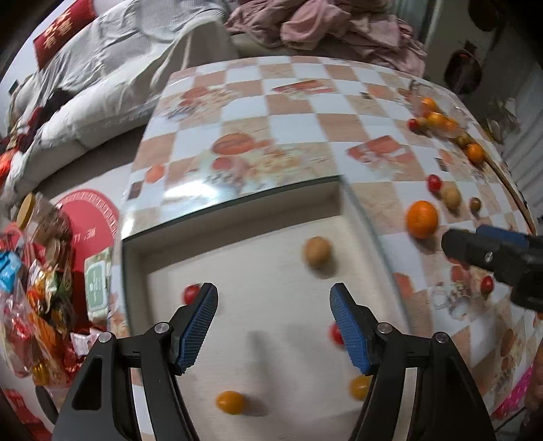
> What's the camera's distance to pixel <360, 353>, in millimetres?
66 millimetres
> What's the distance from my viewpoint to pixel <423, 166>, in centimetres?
22.7 centimetres
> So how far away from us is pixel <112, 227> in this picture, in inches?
16.3 inches
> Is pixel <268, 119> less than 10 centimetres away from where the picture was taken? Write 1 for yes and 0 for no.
0
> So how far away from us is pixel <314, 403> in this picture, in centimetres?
12.7 centimetres
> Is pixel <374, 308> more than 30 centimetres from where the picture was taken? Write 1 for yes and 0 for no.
0
